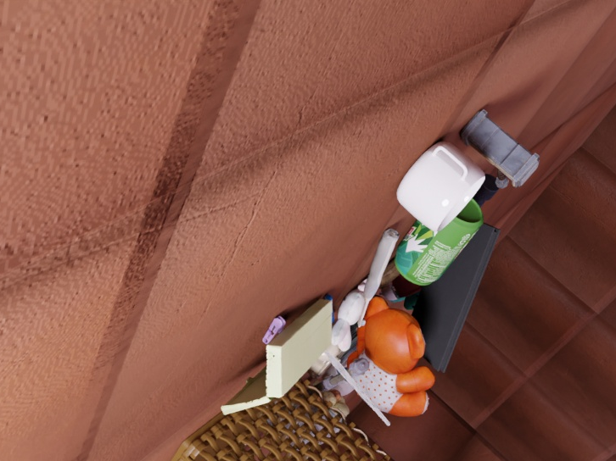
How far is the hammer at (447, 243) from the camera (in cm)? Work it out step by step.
Edge pixels: (496, 177), (403, 292)
True size parallel to the image plane ≈ 25.6 cm
Size in the image = √((496 - 403)² + (292 - 177)²) = 148 px
Focal length ≈ 780 px
Depth = focal length · true size / size in the image = 780 · 25.6 / 148 = 134.9 cm
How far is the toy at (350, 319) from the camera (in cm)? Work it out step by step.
Edge pixels: (367, 279), (337, 350)
True size parallel to the image plane ≈ 11.8 cm
Size in the image = √((367 - 337)² + (350 - 279)²) = 77 px
Depth = focal length · true size / size in the image = 780 · 11.8 / 77 = 119.5 cm
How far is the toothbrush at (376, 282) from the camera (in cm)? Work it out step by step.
Edge pixels: (393, 228), (358, 323)
True size parallel to the image plane ≈ 14.6 cm
Size in the image = √((393 - 358)² + (323 - 228)²) = 101 px
Depth = focal length · true size / size in the image = 780 · 14.6 / 101 = 112.8 cm
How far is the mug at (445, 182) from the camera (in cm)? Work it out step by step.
Edge pixels: (464, 155), (413, 217)
True size parallel to the image plane ≈ 9.5 cm
Size in the image = √((464 - 413)² + (217 - 155)²) = 80 px
Depth = focal length · true size / size in the image = 780 · 9.5 / 80 = 92.6 cm
